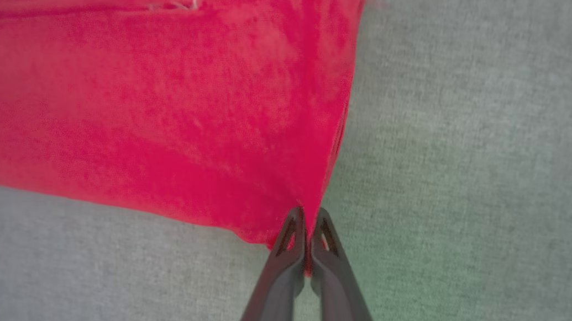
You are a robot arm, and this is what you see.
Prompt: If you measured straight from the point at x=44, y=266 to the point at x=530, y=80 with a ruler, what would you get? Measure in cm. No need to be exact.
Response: 23

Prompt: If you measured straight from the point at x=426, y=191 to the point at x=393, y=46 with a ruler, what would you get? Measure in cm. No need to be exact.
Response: 6

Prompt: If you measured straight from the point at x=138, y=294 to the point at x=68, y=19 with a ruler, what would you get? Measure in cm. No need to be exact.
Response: 12

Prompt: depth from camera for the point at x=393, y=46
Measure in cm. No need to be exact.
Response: 11

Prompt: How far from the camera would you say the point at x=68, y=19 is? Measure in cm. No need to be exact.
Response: 11

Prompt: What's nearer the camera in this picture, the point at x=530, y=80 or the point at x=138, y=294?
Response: point at x=530, y=80

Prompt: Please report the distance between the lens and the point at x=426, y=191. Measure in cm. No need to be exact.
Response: 11

